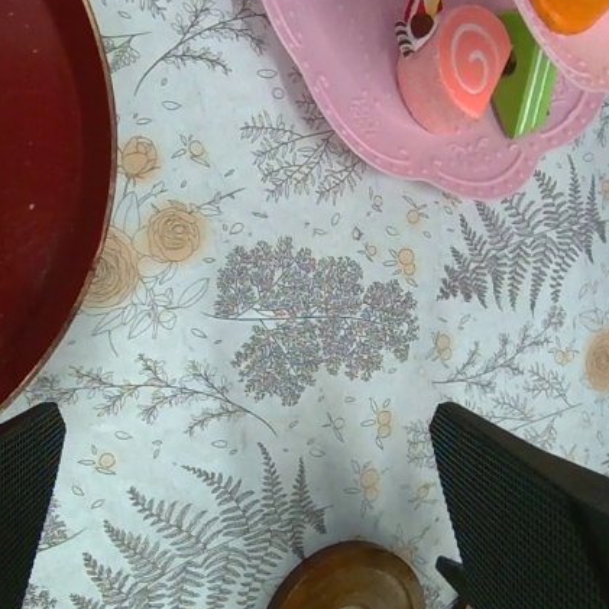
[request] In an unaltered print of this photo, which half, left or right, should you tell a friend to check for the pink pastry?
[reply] right
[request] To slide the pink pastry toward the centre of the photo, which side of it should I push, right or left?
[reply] right
